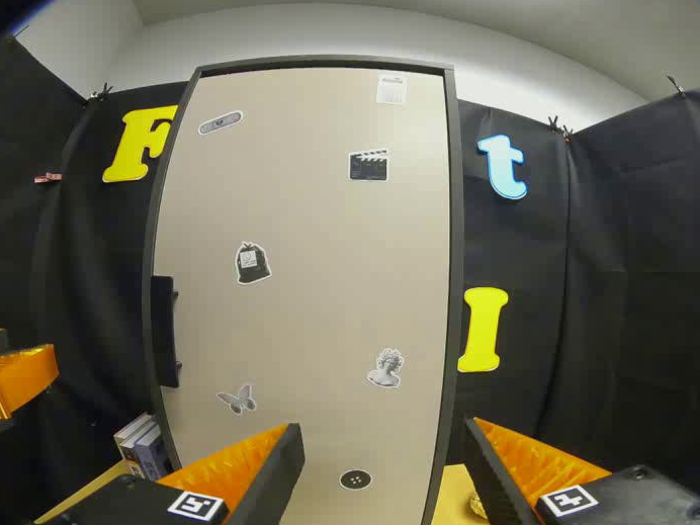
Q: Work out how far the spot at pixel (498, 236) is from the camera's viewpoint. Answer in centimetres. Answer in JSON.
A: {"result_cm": 110.0}
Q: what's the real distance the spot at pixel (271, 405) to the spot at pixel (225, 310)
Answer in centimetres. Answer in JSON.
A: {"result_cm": 14.4}
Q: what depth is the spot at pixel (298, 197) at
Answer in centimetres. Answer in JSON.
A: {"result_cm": 37.2}
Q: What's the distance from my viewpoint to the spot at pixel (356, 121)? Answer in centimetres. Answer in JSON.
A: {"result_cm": 37.7}
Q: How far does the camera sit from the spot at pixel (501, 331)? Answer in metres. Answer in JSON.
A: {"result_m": 1.022}
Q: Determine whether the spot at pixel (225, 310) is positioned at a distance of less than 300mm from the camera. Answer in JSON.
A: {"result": false}
